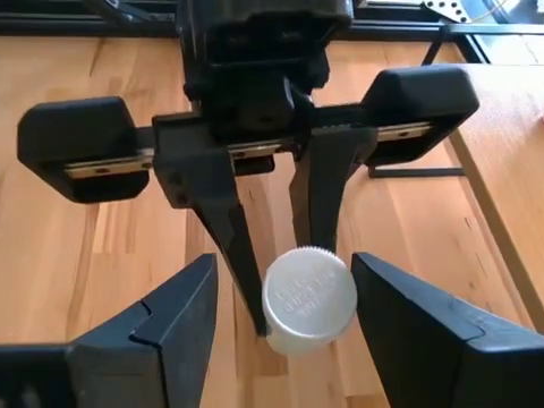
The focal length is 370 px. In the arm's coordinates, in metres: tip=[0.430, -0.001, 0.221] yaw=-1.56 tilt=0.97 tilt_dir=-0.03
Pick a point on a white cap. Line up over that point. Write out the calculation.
White cap: at (308, 297)
Where the gripper would land: (291, 266)
Offset right in the image ≈ 0.005 m
Offset up in the image ≈ -0.010 m
Image right, in the arm's axes = (cos(yaw), sin(yaw)) = (cos(-1.56), sin(-1.56)) = (0.011, -1.000)
Image up, in the arm's axes = (-sin(yaw), cos(yaw)) = (1.000, 0.011)
Move = offset right × image right + offset up × image up = 0.005 × (0.011, -1.000) + (-0.010) × (1.000, 0.011) = (-0.010, -0.005) m
Target = tip + move = (0.430, -0.001) + (-0.010, -0.005) = (0.420, -0.006) m
Distance to move = √((-0.010)² + (-0.005)²) = 0.011 m
Lined up before the move (within 0.02 m)? 0.011 < 0.02, so yes
